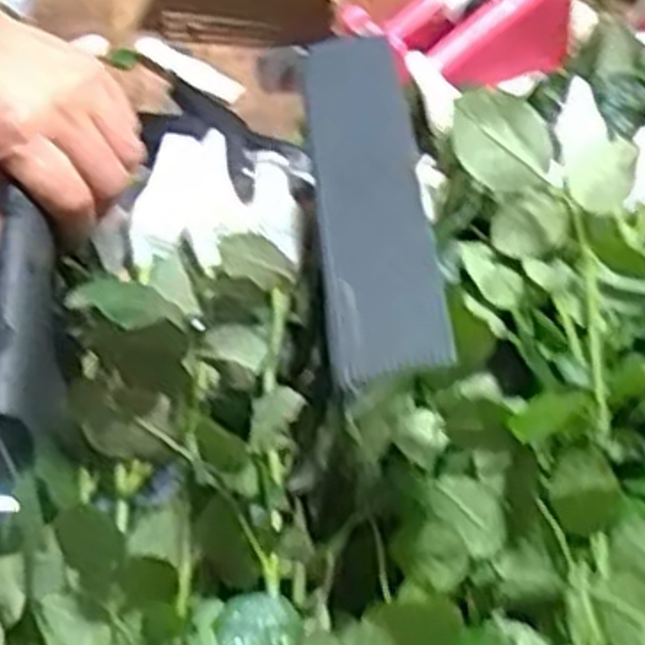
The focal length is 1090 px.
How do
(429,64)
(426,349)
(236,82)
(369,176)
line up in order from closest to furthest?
(426,349) → (369,176) → (429,64) → (236,82)

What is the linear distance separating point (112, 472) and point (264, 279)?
0.408 ft

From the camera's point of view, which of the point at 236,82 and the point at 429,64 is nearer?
the point at 429,64

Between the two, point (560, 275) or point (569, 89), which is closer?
point (560, 275)

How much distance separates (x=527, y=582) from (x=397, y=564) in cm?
6.2

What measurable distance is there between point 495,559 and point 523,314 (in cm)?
15.5

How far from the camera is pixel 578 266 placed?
63.7 centimetres

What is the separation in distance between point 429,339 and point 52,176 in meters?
0.214

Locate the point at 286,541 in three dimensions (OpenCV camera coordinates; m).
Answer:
(-0.016, 0.097, 0.500)

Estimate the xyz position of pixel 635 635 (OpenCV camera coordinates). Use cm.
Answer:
(13.7, 13.7, 48.7)

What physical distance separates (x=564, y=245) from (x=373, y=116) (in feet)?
0.499

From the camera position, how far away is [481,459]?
55.5 centimetres

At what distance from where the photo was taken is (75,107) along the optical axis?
561mm

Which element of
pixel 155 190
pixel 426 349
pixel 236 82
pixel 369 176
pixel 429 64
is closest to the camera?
pixel 426 349

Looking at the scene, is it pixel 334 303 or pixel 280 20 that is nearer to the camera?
pixel 334 303

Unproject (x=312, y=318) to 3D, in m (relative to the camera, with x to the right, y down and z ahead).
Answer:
(-0.005, -0.002, 0.547)

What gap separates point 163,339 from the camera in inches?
21.35

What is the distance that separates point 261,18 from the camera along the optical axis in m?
0.848

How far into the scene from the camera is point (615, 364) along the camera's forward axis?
0.622m

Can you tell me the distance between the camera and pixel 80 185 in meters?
0.555

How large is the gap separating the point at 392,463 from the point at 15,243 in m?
0.213

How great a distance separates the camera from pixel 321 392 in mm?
536

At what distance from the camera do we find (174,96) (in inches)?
32.67
